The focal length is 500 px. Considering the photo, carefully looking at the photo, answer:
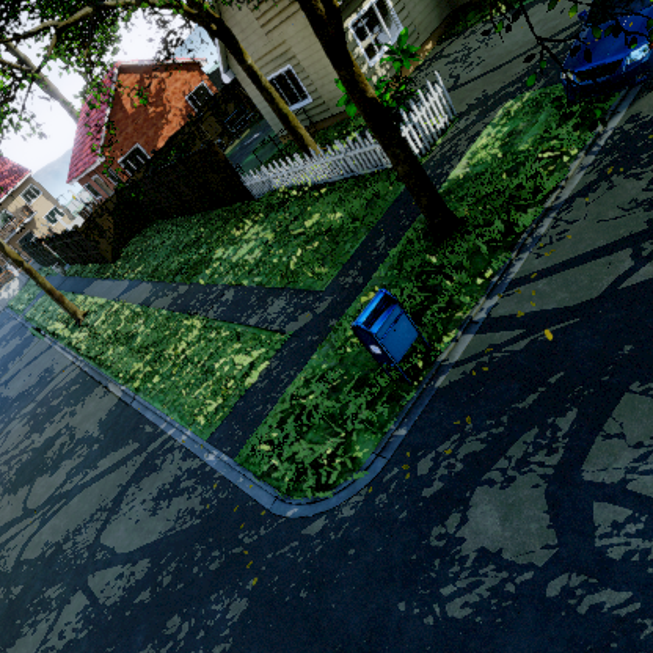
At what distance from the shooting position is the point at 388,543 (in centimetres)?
570

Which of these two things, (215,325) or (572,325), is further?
(215,325)

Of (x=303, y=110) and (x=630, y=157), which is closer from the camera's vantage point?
(x=630, y=157)

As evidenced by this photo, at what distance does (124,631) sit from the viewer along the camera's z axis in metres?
7.22

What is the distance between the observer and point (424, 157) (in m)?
12.7

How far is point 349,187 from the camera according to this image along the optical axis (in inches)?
551

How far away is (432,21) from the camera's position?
18.5 m

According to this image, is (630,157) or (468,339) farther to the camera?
(630,157)

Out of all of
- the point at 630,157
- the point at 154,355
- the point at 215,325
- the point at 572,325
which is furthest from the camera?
the point at 154,355

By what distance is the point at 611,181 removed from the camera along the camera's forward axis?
319 inches

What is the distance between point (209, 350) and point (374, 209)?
516cm

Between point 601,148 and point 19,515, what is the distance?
15335mm

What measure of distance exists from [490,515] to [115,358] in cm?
1432

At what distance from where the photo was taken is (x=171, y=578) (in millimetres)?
7464

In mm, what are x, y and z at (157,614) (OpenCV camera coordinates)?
(-2525, 4317, 7079)

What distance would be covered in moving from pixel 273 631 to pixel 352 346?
479cm

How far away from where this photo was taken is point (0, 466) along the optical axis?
1613 centimetres

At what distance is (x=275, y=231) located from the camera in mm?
15245

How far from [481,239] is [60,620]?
9.95m

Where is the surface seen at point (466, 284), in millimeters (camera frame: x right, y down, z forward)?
(2299, -641, 8358)

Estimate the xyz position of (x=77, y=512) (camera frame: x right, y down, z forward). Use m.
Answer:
(-5.55, 4.17, 10.79)

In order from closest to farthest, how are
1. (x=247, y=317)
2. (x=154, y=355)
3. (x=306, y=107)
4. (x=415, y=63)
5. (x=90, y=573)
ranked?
(x=90, y=573) → (x=247, y=317) → (x=154, y=355) → (x=415, y=63) → (x=306, y=107)

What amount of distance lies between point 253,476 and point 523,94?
10.2 metres
